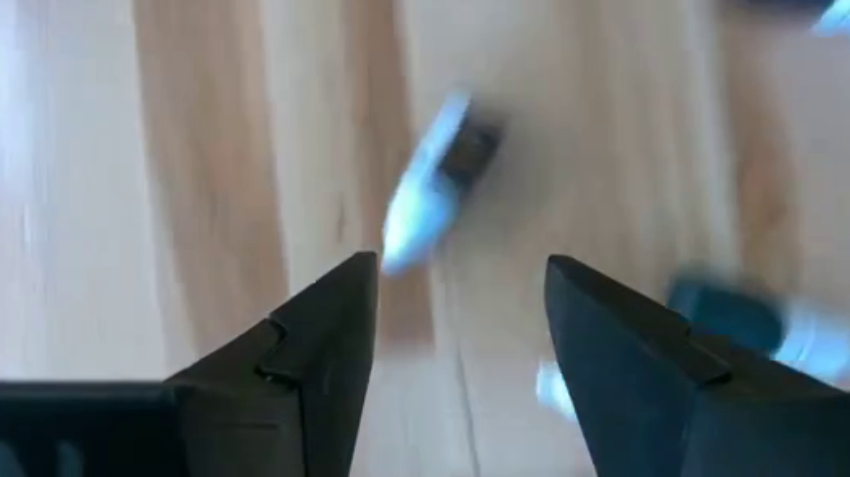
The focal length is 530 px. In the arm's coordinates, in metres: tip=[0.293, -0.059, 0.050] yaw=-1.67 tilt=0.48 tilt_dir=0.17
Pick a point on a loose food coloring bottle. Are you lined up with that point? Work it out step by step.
Loose food coloring bottle: at (439, 181)
Spot straight below the gripper: (479, 272)
Error right in the picture ≈ -0.009 m
Error up in the picture ≈ 0.024 m
Picture right, in the arm's axes = (cos(yaw), sin(yaw)) = (cos(-1.67), sin(-1.67)) = (-0.099, -0.995)
Picture up, in the arm's axes = (-sin(yaw), cos(yaw)) = (0.995, -0.099)
Move = error right · picture right + error up · picture up = -0.009 · (-0.099, -0.995) + 0.024 · (0.995, -0.099) = (0.025, 0.007) m
New position = tip + move = (0.293, -0.059) + (0.025, 0.007) = (0.318, -0.052) m
Distance to move = √(0.025² + 0.007²) = 0.026 m
Lined up (within 0.02 m)? 0.026 ≥ 0.02, so no
